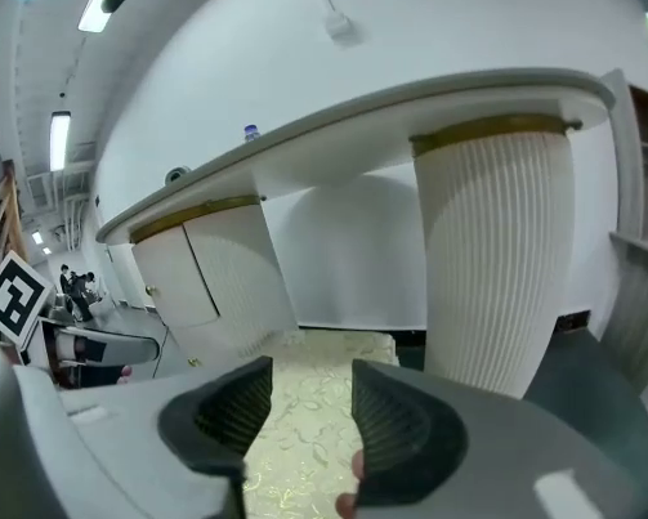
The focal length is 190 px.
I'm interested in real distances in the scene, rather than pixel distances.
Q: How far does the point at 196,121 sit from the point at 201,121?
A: Approximately 4.8cm.
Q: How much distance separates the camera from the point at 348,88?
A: It's 63.0cm away.
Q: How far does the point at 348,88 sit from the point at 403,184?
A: Close to 45.2cm.
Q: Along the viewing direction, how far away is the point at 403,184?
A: 69.9cm.
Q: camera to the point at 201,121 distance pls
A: 85.2cm, roughly.
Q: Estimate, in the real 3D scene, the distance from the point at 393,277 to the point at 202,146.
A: Roughly 124.6cm.
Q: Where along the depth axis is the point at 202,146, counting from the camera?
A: That's 90.5cm.
